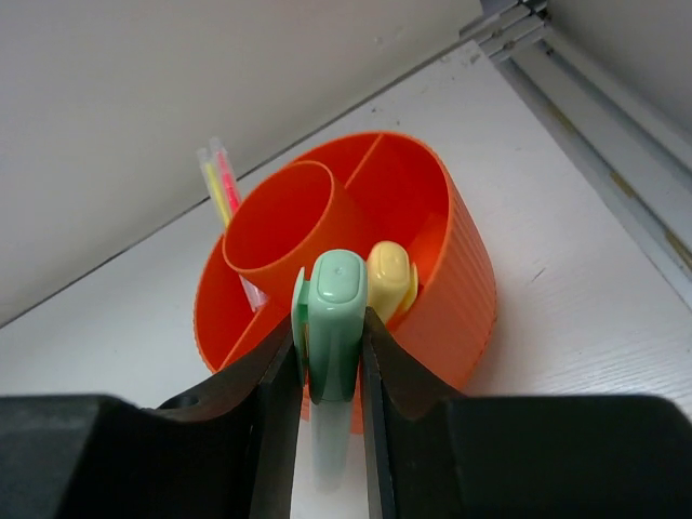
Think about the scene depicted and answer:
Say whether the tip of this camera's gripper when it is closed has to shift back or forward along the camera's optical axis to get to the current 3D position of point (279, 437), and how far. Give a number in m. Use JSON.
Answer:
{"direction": "back", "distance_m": 0.065}

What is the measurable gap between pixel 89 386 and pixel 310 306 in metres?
0.42

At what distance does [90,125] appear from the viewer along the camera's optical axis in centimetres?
45.3

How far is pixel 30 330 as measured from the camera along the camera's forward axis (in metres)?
0.57

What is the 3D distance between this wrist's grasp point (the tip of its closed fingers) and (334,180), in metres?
0.08

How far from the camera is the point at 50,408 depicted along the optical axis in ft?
0.11

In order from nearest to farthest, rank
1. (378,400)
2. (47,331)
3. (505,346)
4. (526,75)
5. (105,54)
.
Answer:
(378,400), (505,346), (526,75), (105,54), (47,331)

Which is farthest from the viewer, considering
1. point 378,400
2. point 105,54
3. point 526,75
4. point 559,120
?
point 105,54

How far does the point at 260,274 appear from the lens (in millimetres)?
194

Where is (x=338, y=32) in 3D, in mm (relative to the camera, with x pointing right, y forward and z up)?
(-9, 416, 225)

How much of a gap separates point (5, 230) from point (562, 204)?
636 mm

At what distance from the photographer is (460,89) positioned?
371mm

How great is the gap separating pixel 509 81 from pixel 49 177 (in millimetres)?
508

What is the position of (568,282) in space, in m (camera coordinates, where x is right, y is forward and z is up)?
(0.119, 0.230, -0.011)

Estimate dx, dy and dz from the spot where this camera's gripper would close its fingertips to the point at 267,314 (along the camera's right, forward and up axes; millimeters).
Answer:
(-34, 60, -6)

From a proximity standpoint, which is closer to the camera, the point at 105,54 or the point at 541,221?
the point at 541,221

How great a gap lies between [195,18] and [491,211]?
12.64 inches

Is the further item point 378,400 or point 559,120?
point 559,120

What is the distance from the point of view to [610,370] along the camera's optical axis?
19.7 cm

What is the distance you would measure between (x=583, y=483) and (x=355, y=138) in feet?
0.74

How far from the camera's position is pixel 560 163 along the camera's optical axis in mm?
274

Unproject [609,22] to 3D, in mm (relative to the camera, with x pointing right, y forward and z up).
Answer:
(202, 326, 186)

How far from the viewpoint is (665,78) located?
27.8cm

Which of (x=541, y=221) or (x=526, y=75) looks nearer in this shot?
(x=541, y=221)

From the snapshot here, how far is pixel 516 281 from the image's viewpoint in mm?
246

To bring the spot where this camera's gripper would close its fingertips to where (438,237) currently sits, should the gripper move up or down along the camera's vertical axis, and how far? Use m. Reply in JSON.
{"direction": "up", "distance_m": 0.035}
